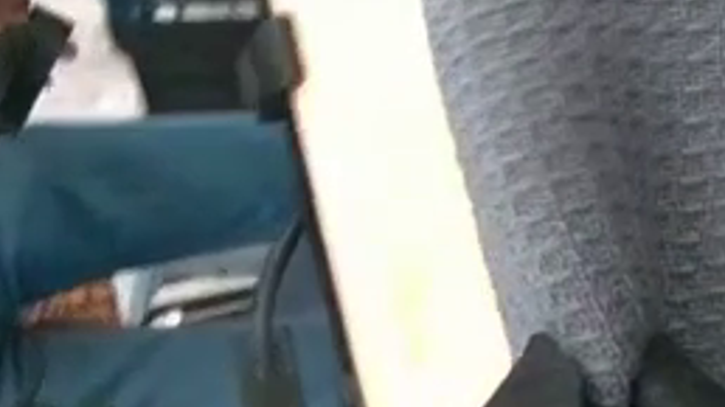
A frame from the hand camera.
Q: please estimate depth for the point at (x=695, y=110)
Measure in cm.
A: 9.8 centimeters
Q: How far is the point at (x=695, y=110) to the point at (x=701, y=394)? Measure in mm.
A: 33 millimeters
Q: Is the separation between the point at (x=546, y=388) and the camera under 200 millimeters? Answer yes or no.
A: yes
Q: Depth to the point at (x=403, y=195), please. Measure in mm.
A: 273 millimeters
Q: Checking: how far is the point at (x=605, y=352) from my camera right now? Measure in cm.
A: 9.8 centimeters
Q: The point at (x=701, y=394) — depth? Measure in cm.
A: 8.3 centimeters
